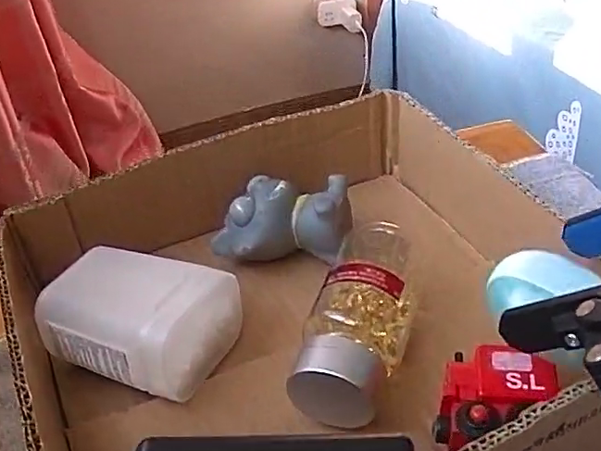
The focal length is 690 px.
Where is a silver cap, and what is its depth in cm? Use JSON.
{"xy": [337, 386], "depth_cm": 27.8}
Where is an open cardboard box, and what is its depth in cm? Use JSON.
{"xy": [463, 179], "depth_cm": 36.6}
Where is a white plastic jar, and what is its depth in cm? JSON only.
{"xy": [139, 322], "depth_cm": 29.8}
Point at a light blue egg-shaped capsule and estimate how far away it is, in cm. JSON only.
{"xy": [528, 281], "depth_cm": 23.7}
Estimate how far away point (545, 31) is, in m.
0.902
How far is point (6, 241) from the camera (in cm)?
34.4
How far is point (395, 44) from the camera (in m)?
1.278
